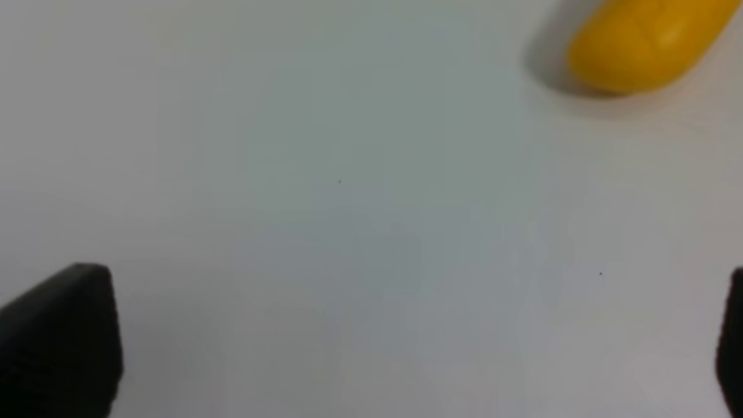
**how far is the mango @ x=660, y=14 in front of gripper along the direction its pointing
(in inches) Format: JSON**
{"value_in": 10.8}

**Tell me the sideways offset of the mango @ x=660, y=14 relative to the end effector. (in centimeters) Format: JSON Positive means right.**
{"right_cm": 13.4}

